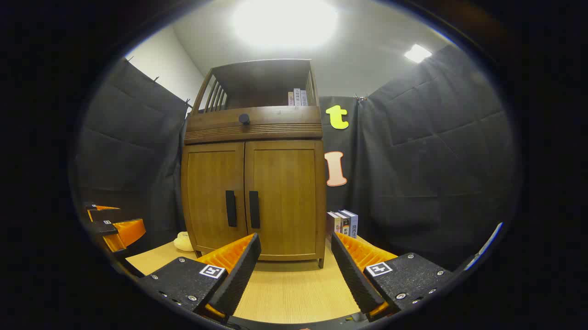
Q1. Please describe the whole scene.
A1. A brown wooden cabinet with two closed doors, a drawer and an open upper section stands in the middle, with black curtains on both sides. A green letter t and a pinkish letter shape hang to its right, and some books stand below them. Black and orange gripper parts reach in from the lower edges, and bright lights shine on the ceiling.

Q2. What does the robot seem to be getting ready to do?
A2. It seems to be facing the furniture ahead, perhaps about to open its doors.

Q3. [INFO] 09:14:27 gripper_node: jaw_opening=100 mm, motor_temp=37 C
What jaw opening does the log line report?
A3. 100 mm

Q4. Is the cabinet seen at [255, 192] less than 22 cm out from the lens? Write 1 for yes and 0 for no.
A4. 0

Q5. Guess how far the spot at pixel [241, 214] is from the lens. (in cm)
A5. 48 cm

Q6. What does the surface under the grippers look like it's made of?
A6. It looks like light-coloured wood or a wood-look material.

Q7. is the camera less than 4 cm away from the spot at pixel [380, 257]
Write 1 for yes and 0 for no.
A7. 0

